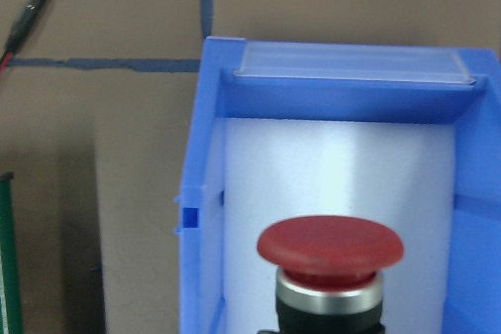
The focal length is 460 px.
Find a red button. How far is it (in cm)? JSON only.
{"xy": [326, 252], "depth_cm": 12.2}
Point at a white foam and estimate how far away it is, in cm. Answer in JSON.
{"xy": [382, 172], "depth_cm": 34.5}
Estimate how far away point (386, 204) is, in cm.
34.7
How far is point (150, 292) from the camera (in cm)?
37.7
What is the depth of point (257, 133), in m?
0.34
